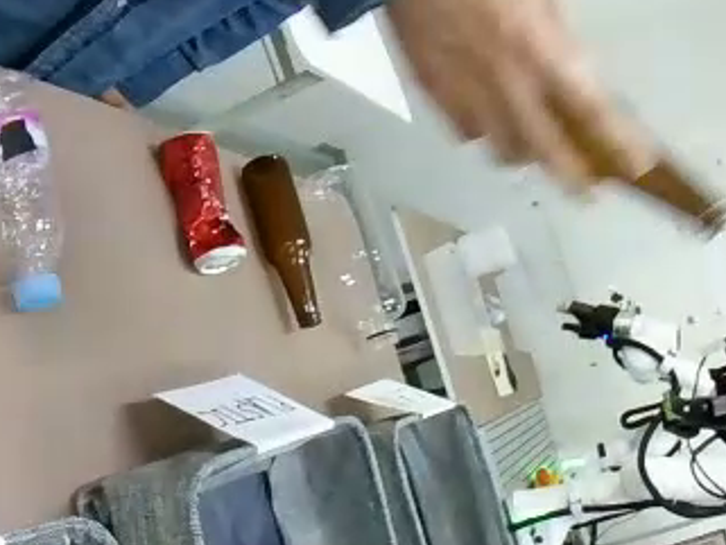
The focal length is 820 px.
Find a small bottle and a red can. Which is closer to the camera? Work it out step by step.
Small bottle: pixel (7, 145), depth ≈ 51.2 cm
Red can: pixel (188, 157), depth ≈ 73.4 cm
Compare the depths: 51.2 < 73.4
Answer: small bottle
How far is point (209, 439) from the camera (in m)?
0.686
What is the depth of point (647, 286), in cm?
321.4
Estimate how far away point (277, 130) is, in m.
3.657
